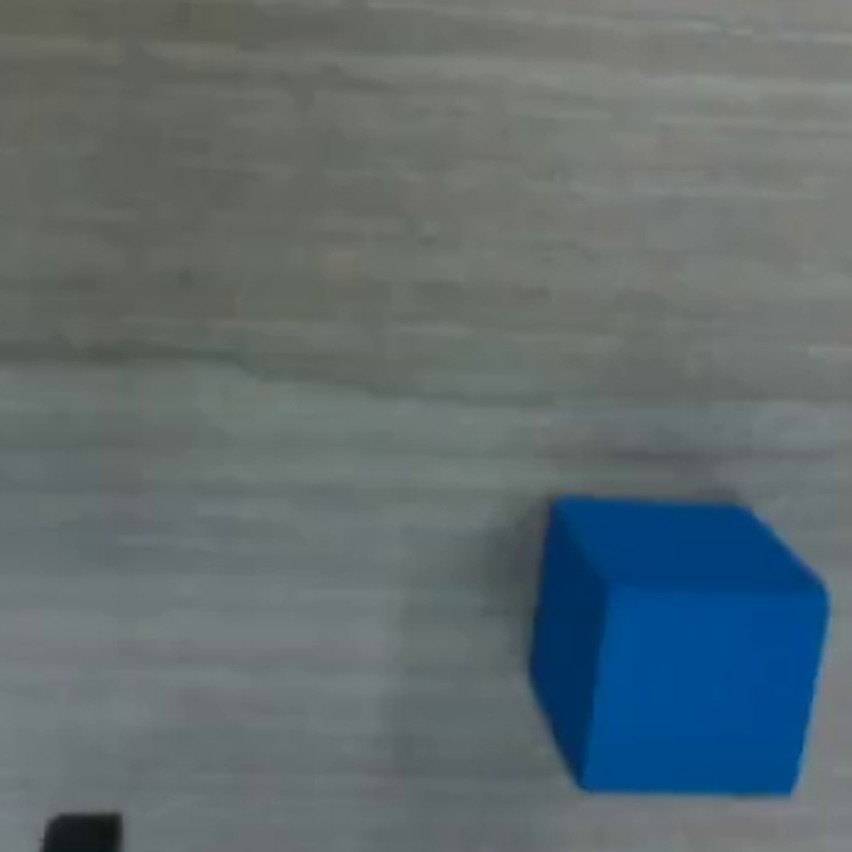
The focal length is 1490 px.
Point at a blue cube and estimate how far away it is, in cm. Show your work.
Position in the image: (678, 619)
Edges: (671, 792), (687, 503)
Span in the image = √((687 − 671)² + (792 − 503)²) = 289 px
True span ≈ 3.5 cm
Depth = focal length × true span / span in the image = 1490 × 3.5 / 289 = 18.0 cm
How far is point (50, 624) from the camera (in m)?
0.191
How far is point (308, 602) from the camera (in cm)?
19.1
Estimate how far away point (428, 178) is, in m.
0.175
